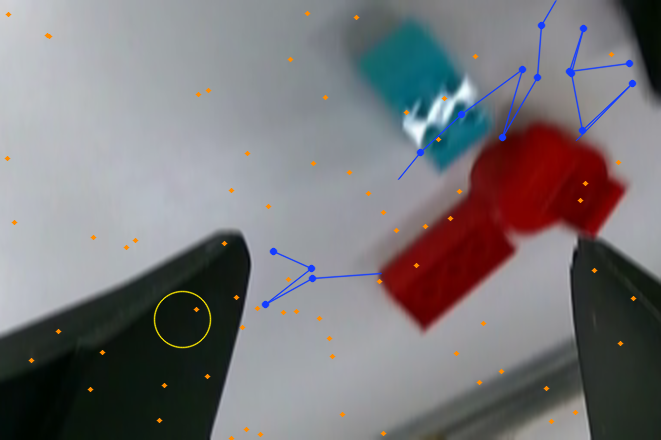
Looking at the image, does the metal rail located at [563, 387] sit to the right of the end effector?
Yes
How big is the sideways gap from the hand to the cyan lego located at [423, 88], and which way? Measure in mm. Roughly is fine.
About 4 millimetres to the right.
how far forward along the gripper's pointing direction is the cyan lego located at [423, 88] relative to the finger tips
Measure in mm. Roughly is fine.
About 113 millimetres, forward only.
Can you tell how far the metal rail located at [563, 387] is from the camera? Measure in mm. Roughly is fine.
428 millimetres, roughly.
